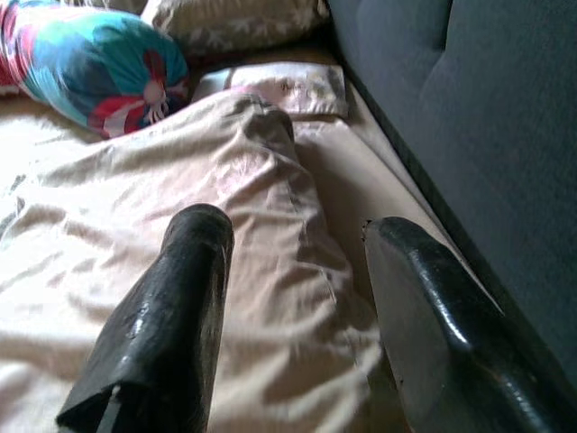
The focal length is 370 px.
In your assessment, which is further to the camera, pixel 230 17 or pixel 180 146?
pixel 230 17

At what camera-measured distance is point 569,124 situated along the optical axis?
0.230 metres

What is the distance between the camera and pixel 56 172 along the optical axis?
468 millimetres

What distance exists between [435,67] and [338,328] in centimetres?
29.6

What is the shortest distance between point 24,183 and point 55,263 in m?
0.185

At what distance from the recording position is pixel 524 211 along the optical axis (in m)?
0.287

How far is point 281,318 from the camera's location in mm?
251

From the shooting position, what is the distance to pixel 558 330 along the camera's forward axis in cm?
28.0

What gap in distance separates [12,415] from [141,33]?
55.8cm

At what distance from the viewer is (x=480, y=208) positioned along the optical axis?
0.351 m

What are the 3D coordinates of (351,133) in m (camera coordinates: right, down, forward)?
(0.102, -0.127, 0.589)

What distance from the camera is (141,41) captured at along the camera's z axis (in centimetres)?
59.1

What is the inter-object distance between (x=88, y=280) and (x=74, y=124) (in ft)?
1.806

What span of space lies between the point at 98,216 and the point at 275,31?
0.569m

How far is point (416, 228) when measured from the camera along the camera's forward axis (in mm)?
88

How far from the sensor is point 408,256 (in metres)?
0.076

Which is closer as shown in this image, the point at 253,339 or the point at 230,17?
the point at 253,339

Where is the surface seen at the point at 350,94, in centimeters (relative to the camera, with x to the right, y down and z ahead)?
(11.6, -22.0, 67.3)

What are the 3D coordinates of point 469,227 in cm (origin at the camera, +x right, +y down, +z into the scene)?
(19.1, 1.7, 38.0)

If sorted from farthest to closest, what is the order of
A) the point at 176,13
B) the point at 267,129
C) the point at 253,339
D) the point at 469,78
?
1. the point at 176,13
2. the point at 267,129
3. the point at 469,78
4. the point at 253,339

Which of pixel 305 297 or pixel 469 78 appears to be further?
pixel 469 78

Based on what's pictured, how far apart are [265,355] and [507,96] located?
0.265m

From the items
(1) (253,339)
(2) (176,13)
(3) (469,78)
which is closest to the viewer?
(1) (253,339)
